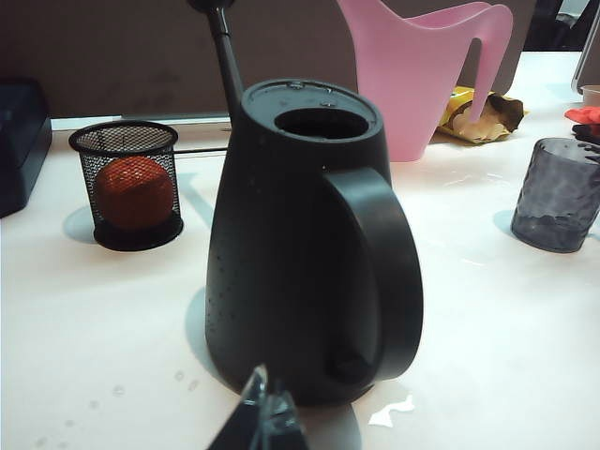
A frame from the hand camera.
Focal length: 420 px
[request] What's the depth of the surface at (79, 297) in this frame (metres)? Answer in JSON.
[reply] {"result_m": 0.345}
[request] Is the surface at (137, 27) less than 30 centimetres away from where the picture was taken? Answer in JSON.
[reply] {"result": false}
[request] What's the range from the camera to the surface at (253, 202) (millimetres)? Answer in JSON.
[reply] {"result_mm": 220}
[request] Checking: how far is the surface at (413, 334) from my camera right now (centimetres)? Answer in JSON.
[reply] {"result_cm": 18.7}
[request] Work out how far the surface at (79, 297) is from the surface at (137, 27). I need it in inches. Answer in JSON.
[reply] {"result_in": 17.9}
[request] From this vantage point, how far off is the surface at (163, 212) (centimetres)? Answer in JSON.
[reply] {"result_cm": 40.9}
